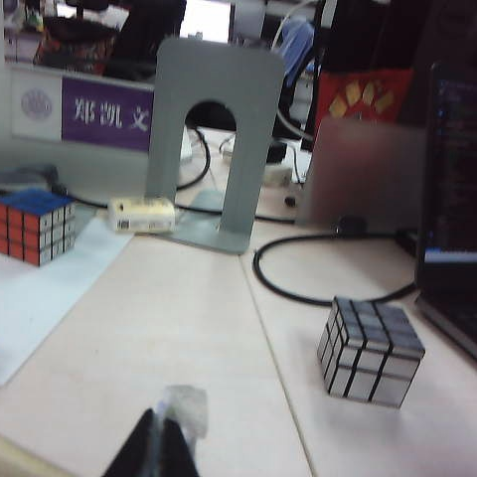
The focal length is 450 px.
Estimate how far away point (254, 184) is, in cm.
57.0
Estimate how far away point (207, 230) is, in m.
0.597
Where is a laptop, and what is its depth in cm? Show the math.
Pixel: (465, 242)
Edges: (464, 69), (464, 349)
Size in the image = 349 − 69 = 280 px
Real size ≈ 29.3 cm
Depth = focal length × real size ÷ size in the image = 450 × 29.3 ÷ 280 = 47.1 cm
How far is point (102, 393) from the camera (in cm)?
31.9
